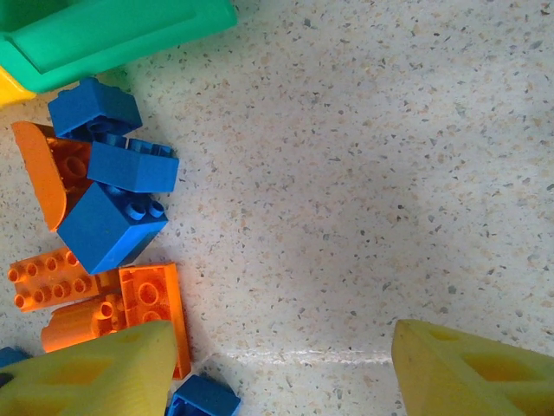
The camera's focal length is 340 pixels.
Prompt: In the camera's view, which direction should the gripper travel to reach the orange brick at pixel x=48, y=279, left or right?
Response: left

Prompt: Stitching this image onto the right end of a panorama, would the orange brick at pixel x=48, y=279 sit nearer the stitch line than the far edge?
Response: yes

